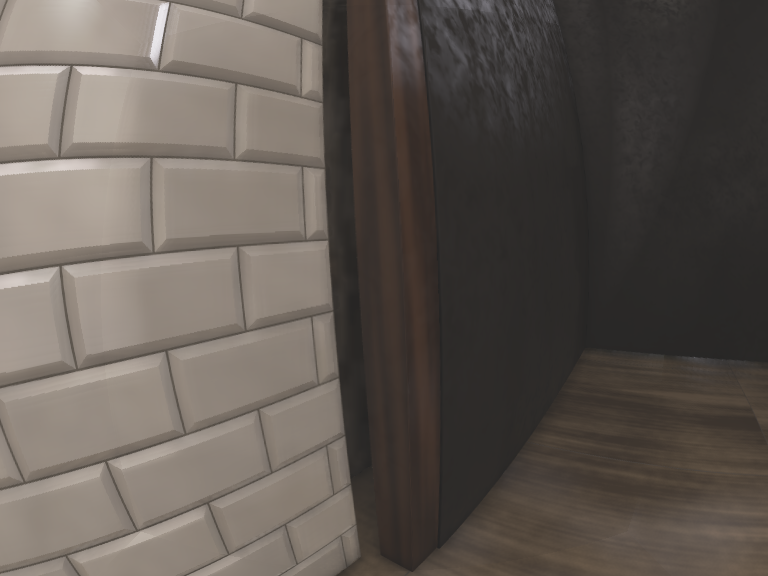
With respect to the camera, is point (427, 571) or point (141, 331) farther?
point (427, 571)

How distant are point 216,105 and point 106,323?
0.195 metres

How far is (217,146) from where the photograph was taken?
0.262 meters

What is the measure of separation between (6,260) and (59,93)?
0.400 feet

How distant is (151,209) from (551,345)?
82.6 cm

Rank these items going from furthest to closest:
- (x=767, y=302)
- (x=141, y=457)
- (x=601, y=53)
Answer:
(x=601, y=53), (x=767, y=302), (x=141, y=457)

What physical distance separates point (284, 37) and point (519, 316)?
0.535 meters

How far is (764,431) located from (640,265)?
29.14 inches

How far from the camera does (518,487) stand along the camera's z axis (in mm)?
555

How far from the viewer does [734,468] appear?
40.5 cm

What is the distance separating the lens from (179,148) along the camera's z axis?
0.780 feet

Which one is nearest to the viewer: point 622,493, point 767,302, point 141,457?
point 141,457

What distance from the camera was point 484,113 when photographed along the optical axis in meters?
0.461

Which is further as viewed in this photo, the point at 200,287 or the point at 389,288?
the point at 389,288

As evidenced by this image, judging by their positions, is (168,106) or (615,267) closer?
(168,106)

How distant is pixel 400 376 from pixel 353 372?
0.286 metres

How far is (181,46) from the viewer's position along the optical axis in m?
0.219

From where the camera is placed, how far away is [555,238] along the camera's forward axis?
2.537ft

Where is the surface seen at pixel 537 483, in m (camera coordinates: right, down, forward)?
(0.283, 0.361, 0.556)

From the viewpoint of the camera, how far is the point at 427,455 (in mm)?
391

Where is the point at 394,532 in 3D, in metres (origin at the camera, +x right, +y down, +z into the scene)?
(0.014, 0.323, 0.400)

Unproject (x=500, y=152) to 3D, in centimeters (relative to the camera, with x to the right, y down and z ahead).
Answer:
(17.8, -20.7, 50.4)

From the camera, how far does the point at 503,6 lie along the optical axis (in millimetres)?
561
